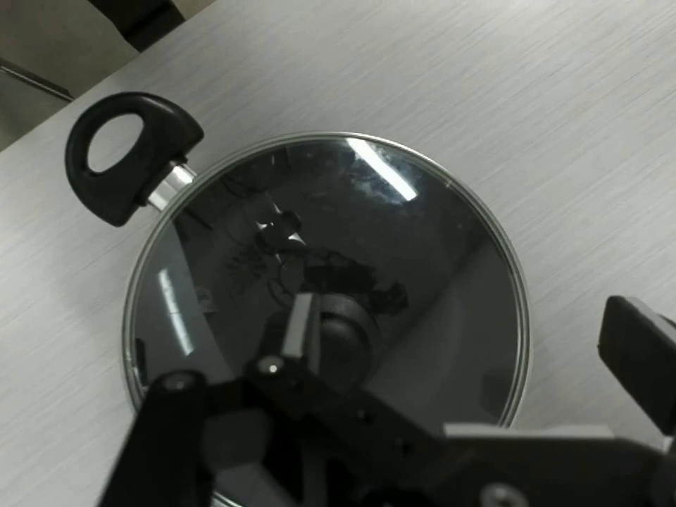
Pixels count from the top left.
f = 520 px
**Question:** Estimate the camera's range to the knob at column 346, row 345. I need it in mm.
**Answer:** 267 millimeters or so.

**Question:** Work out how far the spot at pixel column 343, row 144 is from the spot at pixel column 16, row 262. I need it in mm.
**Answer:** Somewhere around 296 millimeters.

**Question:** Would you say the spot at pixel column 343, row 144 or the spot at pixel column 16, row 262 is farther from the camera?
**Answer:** The spot at pixel column 16, row 262 lies farther out.

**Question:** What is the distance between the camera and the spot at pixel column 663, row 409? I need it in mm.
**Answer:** 127 millimeters.

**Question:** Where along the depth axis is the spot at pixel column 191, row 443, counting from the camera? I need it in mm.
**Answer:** Looks like 92 millimeters.

